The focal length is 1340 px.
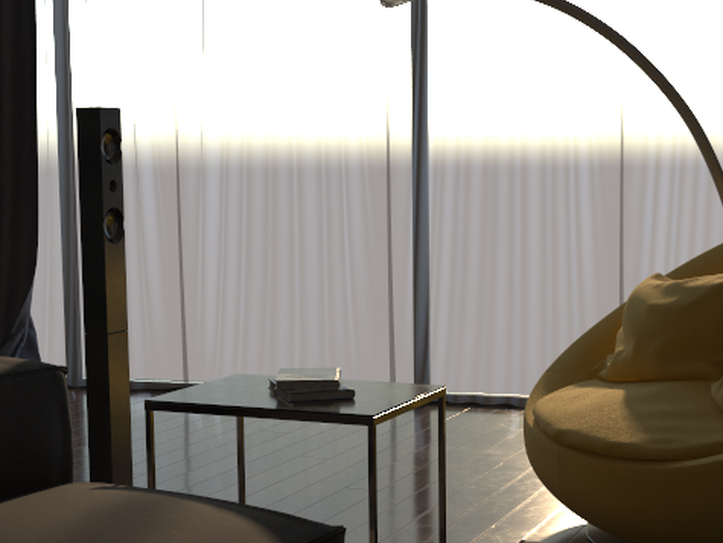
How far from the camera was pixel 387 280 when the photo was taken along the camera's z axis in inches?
251

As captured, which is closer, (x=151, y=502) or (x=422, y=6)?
(x=151, y=502)

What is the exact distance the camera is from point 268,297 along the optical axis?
21.6 ft

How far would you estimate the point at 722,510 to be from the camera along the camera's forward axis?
330 cm

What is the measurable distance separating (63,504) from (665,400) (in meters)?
1.85

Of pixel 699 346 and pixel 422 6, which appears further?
pixel 422 6

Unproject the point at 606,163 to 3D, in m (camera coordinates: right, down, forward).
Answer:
(1.10, -0.48, 6.01)

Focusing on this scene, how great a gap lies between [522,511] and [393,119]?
2526 mm

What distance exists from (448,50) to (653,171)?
1.10 metres

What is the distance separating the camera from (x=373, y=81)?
635cm

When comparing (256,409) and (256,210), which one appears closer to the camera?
(256,409)

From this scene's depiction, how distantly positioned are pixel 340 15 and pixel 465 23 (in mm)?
590

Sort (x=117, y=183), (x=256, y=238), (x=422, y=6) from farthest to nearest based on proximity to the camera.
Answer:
(x=256, y=238) → (x=422, y=6) → (x=117, y=183)

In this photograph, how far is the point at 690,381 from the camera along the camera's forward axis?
397 cm

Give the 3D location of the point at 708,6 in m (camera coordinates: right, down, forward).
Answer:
(1.52, -1.15, 5.85)

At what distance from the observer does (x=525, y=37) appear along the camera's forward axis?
19.8ft

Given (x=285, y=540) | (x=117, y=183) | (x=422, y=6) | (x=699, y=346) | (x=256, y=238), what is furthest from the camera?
(x=256, y=238)

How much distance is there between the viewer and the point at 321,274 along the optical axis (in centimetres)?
652

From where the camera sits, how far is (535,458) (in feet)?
13.2

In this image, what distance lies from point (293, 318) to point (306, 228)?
0.46 meters

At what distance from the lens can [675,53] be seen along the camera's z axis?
5.90 metres

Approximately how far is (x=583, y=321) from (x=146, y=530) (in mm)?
3833

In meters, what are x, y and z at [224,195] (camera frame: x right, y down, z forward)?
(-0.67, -0.37, 6.61)
